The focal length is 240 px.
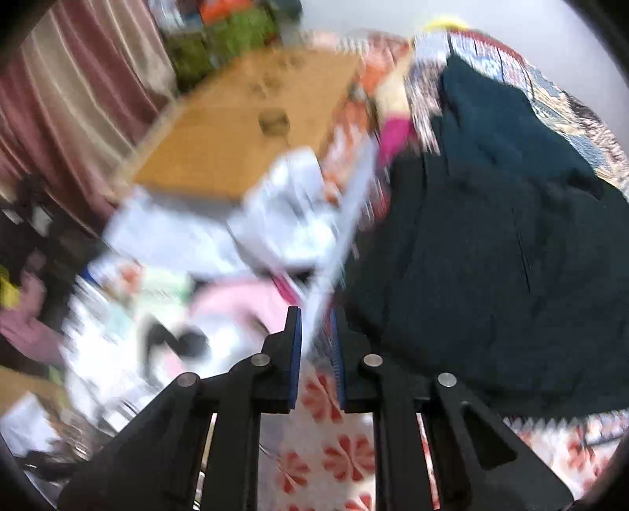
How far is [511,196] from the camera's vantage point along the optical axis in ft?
0.506

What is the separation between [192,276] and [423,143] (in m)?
0.340

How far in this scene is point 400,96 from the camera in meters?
0.278

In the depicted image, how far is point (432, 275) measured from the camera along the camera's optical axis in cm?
13.9

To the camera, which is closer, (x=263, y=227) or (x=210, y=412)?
(x=210, y=412)

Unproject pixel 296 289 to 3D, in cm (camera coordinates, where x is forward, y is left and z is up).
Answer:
(24.7, 2.0, -3.6)

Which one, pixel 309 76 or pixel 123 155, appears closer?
pixel 309 76

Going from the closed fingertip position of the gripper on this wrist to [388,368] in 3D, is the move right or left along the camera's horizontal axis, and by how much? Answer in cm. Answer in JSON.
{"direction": "right", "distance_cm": 2.3}

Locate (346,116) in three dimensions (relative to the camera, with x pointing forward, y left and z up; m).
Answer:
(0.363, -0.052, 0.234)

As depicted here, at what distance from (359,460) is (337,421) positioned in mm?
35

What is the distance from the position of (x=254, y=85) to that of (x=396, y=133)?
1.067ft

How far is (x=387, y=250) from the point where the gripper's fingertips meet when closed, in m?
0.068

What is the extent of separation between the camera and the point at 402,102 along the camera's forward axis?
260 mm

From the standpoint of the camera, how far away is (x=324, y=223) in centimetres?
27.6

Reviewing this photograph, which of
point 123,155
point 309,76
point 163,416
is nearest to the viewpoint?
point 163,416

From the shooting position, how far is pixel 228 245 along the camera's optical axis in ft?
1.078

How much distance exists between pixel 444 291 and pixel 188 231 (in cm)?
36.1

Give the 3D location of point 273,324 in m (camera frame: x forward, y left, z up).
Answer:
(0.254, 0.046, -0.077)

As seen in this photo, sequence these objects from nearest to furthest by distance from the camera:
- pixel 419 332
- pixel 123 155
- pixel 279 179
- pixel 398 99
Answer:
pixel 419 332 → pixel 279 179 → pixel 398 99 → pixel 123 155

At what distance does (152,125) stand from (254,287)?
1209 millimetres

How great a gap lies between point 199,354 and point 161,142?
0.379 metres

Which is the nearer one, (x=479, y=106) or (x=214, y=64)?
(x=479, y=106)

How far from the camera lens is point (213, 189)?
10.81 inches

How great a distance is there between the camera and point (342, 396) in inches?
2.52

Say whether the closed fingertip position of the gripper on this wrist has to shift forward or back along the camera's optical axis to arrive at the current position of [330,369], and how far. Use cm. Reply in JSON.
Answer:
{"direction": "forward", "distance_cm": 2.3}

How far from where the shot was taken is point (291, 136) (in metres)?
0.298

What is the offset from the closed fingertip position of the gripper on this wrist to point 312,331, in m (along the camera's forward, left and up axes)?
(0.048, 0.002, -0.025)
